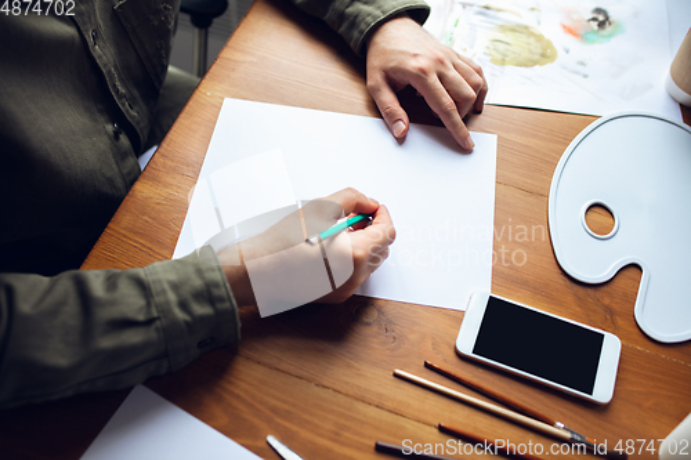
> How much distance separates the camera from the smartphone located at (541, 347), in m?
0.431m
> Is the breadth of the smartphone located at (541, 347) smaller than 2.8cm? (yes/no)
no
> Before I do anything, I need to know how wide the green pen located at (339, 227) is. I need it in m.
0.007m
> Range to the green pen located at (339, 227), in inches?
17.4in
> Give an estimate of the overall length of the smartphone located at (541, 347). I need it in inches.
5.5in
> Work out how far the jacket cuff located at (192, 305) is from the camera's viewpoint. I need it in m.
0.402m
